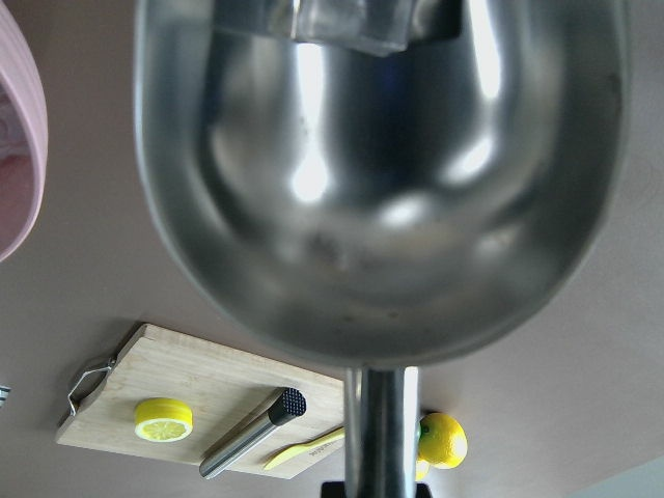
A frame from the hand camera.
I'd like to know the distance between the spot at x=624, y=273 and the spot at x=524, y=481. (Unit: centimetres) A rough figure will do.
61 centimetres.
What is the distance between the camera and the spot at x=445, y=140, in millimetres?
100 millimetres.
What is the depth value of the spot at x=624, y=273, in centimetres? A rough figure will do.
48 centimetres.
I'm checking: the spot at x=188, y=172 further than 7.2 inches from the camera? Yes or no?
No.
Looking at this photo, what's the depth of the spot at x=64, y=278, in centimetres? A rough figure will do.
39 centimetres.
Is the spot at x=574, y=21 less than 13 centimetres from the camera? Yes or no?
Yes.
